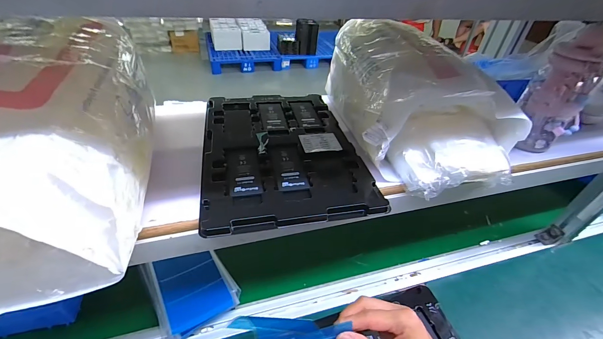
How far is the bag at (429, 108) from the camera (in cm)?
46.7
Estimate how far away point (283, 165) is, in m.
0.45
